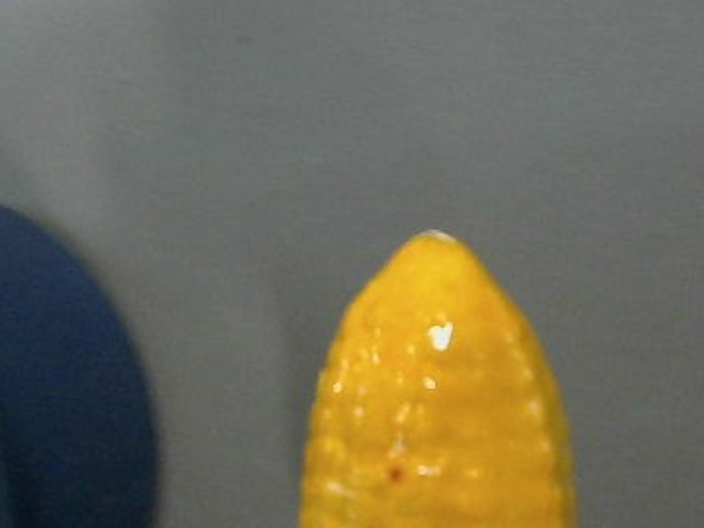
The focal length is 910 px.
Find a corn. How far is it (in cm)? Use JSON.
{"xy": [442, 450], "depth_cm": 10.7}
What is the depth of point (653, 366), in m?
0.25
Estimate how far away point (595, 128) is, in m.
0.26
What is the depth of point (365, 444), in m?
0.11
